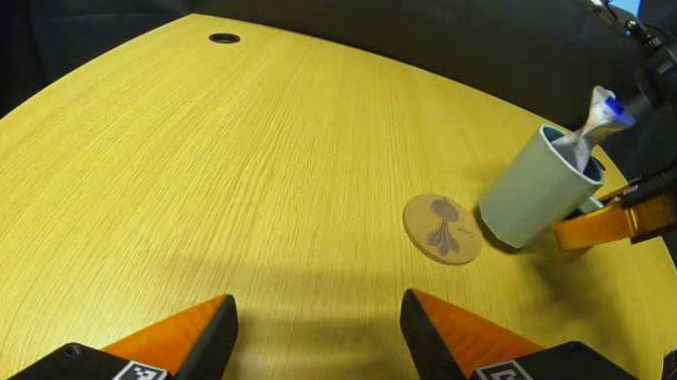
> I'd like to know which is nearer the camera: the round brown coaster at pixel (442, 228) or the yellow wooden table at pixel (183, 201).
the yellow wooden table
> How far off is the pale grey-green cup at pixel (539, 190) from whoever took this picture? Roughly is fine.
226 millimetres
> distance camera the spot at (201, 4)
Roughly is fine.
465 millimetres
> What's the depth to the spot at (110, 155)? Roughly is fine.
225 millimetres
